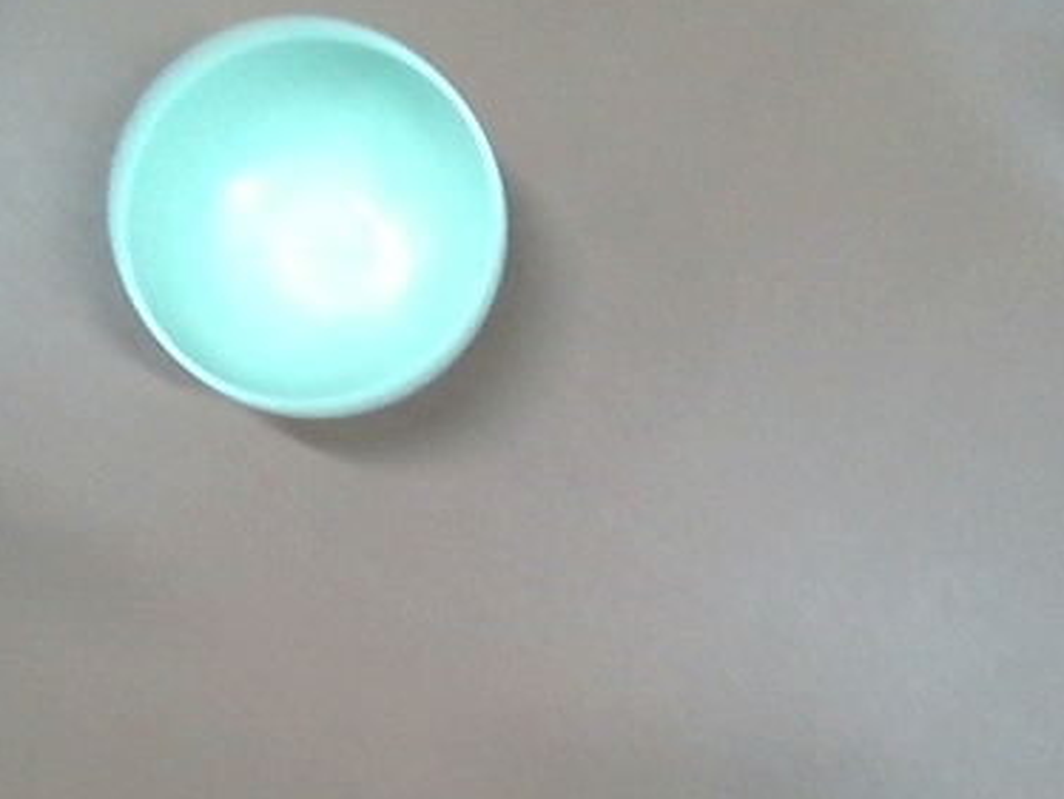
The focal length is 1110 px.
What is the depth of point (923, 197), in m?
0.45
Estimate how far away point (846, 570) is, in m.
0.45
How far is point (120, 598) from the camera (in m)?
0.44
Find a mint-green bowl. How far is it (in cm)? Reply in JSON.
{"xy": [308, 217], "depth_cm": 42.6}
